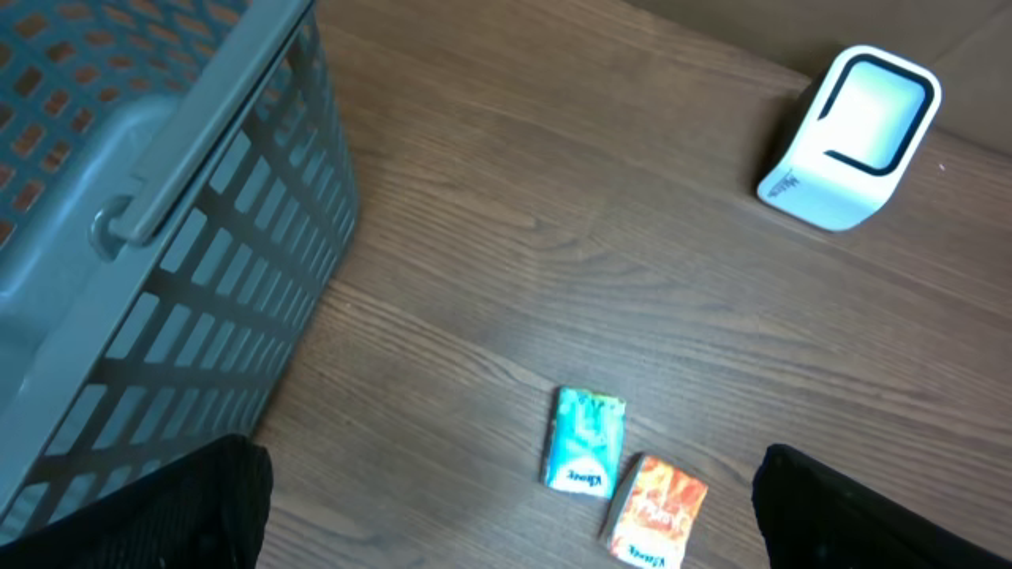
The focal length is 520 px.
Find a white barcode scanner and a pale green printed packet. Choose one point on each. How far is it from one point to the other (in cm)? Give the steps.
White barcode scanner: at (870, 105), depth ≈ 40.8 cm
Pale green printed packet: at (589, 425), depth ≈ 38.7 cm
Difference across the image ≈ 34.1 cm
Depth difference = 40.8 − 38.7 = 2.1 cm
Straight-line distance = √(difference across the image² + depth difference²) = √(34.1² + 2.1²) = 34.2 cm
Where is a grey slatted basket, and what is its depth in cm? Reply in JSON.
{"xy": [181, 198], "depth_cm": 16.2}
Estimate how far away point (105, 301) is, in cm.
15.2
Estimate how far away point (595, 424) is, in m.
0.388
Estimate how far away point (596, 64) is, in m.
0.496
